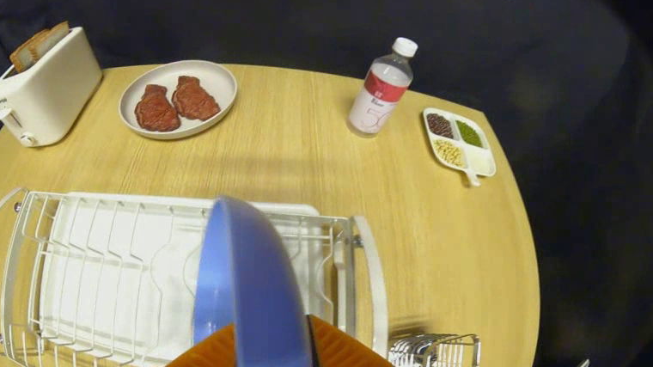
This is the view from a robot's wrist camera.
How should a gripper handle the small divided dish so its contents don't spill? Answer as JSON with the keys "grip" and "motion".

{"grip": "hold it firmly by the handle or rim", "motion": "lift slowly and keep it level"}

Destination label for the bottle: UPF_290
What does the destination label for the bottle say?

The bottle's destination label says UPF_290.

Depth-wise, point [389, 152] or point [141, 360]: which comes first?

point [141, 360]

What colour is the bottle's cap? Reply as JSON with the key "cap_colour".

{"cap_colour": "white"}

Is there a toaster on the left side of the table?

Yes, there is.

